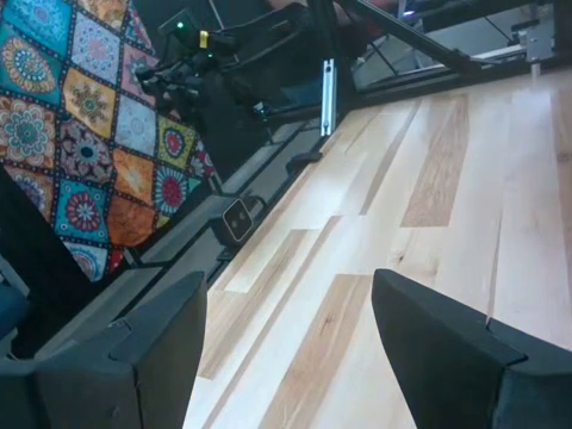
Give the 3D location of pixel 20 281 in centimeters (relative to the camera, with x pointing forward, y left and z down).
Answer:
(171.3, 125.1, 31.8)

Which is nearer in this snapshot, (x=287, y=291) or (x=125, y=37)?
(x=287, y=291)

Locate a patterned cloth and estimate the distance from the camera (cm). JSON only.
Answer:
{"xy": [50, 131], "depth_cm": 203.2}

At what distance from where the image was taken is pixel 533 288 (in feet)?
0.978

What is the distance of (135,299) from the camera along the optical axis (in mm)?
2154

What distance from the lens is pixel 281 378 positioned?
0.299 m

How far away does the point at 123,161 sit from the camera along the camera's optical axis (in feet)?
7.927

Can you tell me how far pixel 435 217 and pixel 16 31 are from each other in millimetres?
2362

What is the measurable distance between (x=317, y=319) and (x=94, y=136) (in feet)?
7.633

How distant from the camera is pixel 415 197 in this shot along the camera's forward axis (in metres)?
0.453

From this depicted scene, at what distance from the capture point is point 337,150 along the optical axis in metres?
0.654

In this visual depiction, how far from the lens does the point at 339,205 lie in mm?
495

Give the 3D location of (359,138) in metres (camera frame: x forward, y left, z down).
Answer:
(0.669, -0.122, -0.128)

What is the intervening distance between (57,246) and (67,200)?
0.276 meters

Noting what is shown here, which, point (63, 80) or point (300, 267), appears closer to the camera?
point (300, 267)

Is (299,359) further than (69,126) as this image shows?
No

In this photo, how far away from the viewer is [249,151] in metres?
3.425

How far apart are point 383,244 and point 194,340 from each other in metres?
0.332
